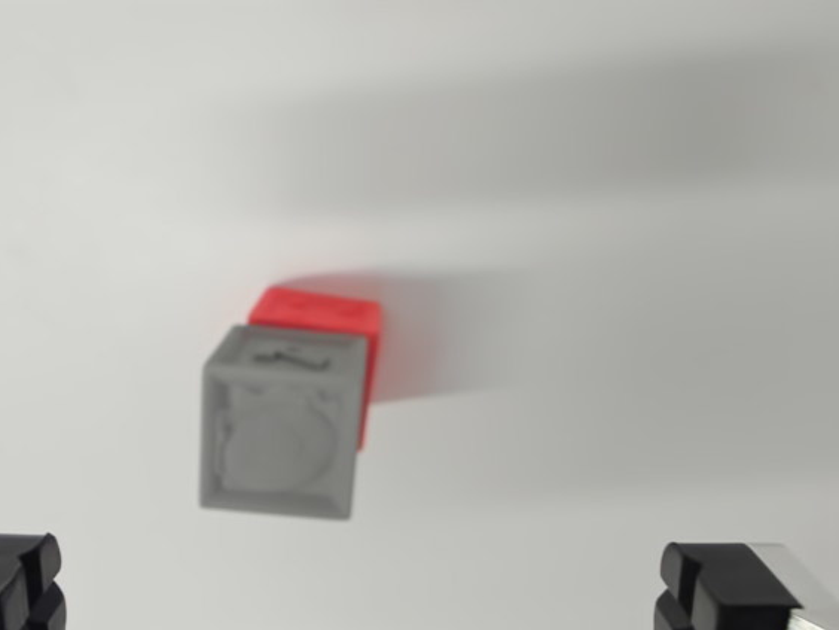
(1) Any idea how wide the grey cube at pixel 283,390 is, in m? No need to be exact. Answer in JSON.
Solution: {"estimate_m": 0.05}
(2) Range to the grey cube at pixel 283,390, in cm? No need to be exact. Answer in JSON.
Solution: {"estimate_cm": 26}
